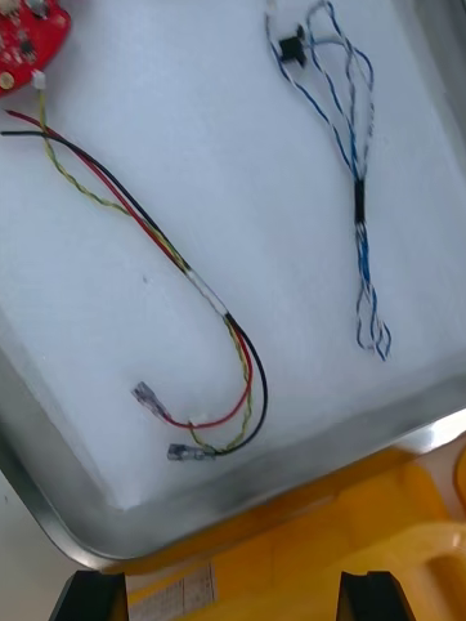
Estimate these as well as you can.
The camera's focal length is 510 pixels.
Camera-to-point at column 85, row 290 range?
Roughly 23.0 centimetres.

camera to the point at column 50, row 120 distance pls
Roughly 21.7 centimetres.

how far away is the point at column 298, row 514 from the camera in this shot
Roughly 24.9 centimetres.

What's the depth to the point at column 46, row 68?
Roughly 21.3 centimetres.

Estimate how far from the lens the point at column 449, row 28 is.
Roughly 20.0 centimetres.

The point at column 350, row 93 — depth?
Roughly 21.4 centimetres.

How much distance separates the camera from the point at column 416, row 190?
Roughly 22.1 centimetres.

